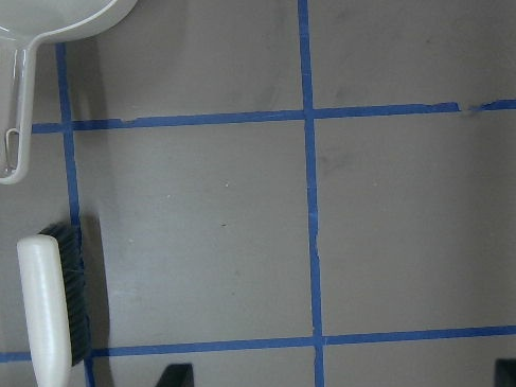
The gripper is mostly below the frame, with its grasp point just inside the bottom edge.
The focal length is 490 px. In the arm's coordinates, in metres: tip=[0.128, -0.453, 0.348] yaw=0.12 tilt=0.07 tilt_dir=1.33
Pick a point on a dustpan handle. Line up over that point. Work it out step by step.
Dustpan handle: at (9, 150)
Where the gripper would land: (312, 240)
Offset right in the picture ≈ -0.259 m
Offset up in the picture ≈ 0.096 m
Picture right, in the arm's axes = (cos(yaw), sin(yaw)) = (cos(0.12), sin(0.12)) = (0.993, 0.120)
Picture up, in the arm's axes = (-sin(yaw), cos(yaw)) = (-0.120, 0.993)
Move = offset right · picture right + offset up · picture up = -0.259 · (0.993, 0.120) + 0.096 · (-0.120, 0.993) = (-0.269, 0.064) m
Goal = tip + move = (0.128, -0.453) + (-0.269, 0.064) = (-0.141, -0.389) m
Length of the move = √((-0.269)² + 0.064²) = 0.277 m
Lined up already (within 0.02 m)? 0.277 ≥ 0.02, so no
